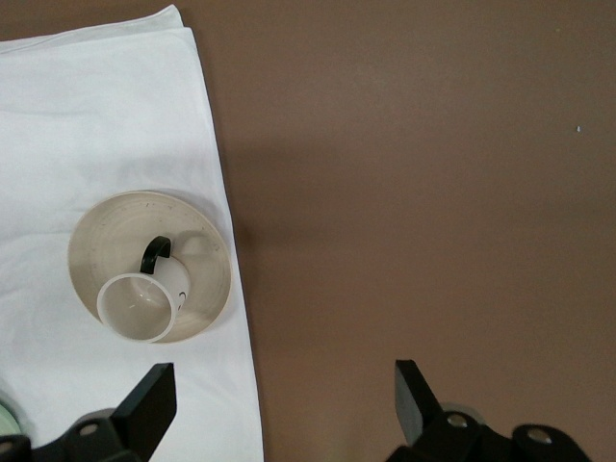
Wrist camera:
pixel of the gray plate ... (115, 220)
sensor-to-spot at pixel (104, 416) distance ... 0.11 meters.
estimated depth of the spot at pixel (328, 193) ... 0.51 meters.
